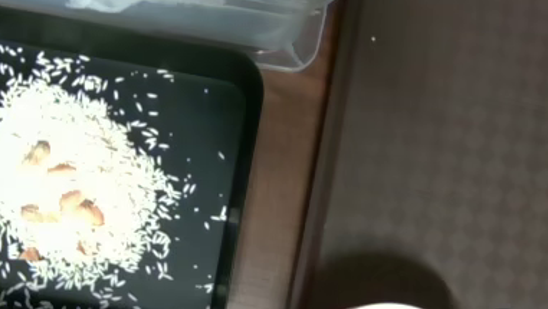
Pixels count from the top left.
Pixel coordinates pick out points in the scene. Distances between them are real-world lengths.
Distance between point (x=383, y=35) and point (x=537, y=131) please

12.6cm.

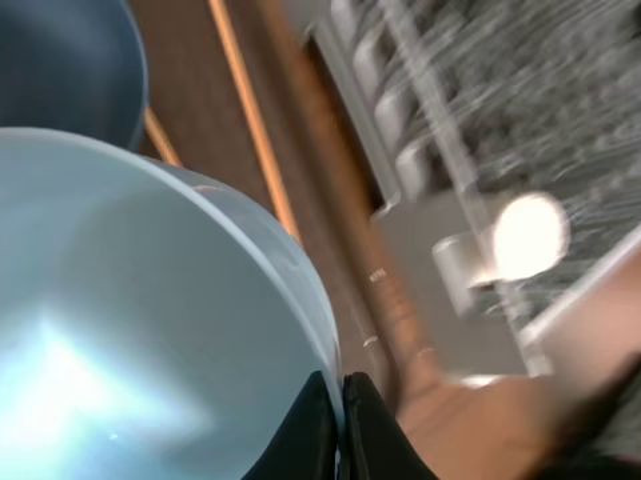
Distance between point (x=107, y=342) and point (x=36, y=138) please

6.9cm.

